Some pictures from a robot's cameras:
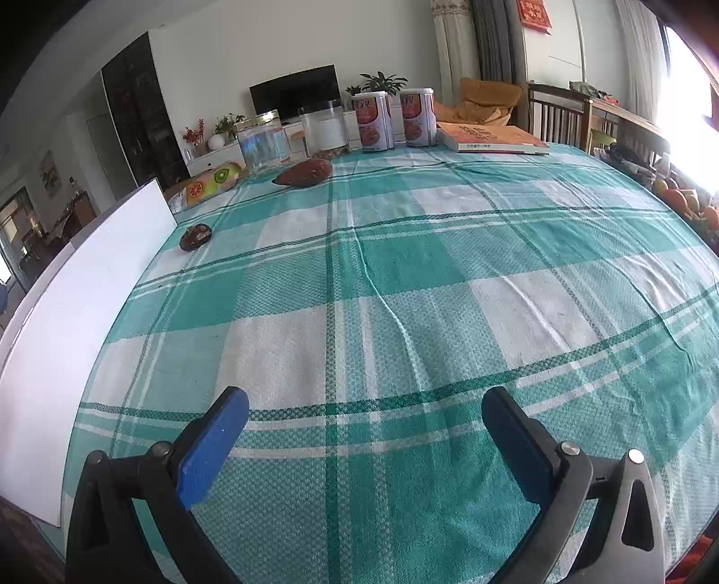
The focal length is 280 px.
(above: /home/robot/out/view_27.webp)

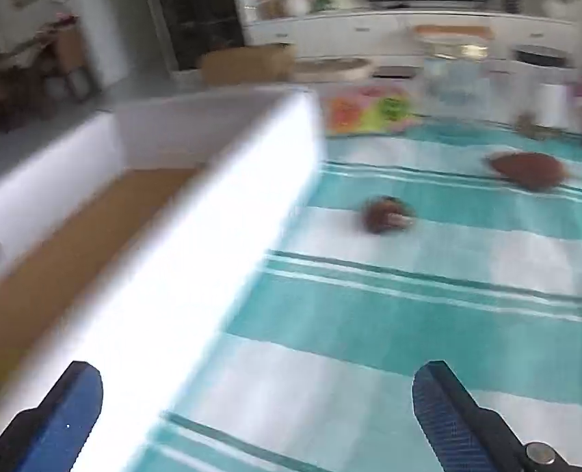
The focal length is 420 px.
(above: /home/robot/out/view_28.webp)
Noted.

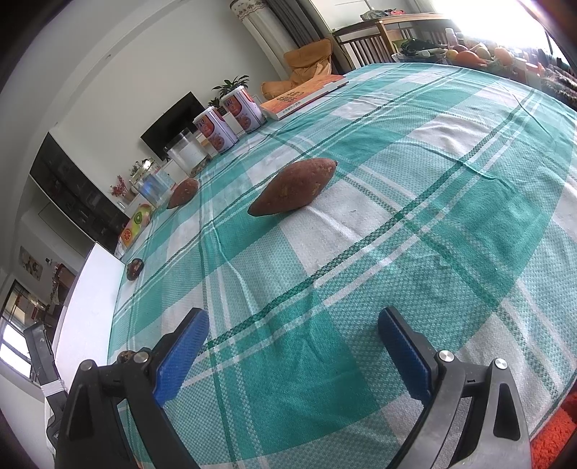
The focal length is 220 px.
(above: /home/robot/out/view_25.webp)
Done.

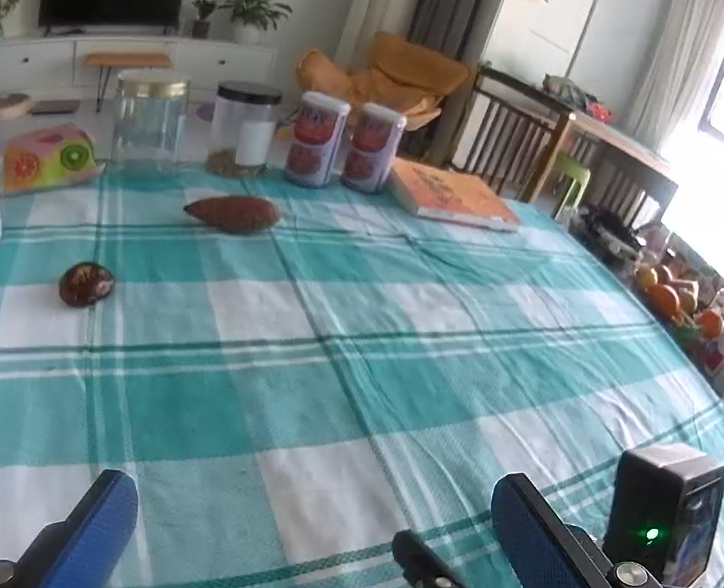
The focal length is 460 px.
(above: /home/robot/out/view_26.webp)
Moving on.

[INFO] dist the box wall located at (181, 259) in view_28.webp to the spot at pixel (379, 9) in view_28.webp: 280.6 cm
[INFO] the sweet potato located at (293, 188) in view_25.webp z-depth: 19.1 cm
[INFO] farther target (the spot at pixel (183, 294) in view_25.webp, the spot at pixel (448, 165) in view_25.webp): the spot at pixel (183, 294) in view_25.webp
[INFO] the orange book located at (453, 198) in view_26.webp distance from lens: 68.6 cm
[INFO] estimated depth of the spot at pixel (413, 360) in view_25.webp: 6.9 cm
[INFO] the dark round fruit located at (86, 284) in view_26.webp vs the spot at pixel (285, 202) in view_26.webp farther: the spot at pixel (285, 202) in view_26.webp
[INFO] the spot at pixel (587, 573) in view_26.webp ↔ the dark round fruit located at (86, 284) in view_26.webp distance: 35.5 cm
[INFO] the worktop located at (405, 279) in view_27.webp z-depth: 19.9 cm
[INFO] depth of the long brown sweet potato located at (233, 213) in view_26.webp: 44.5 cm
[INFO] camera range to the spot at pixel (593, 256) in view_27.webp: 18.6 cm
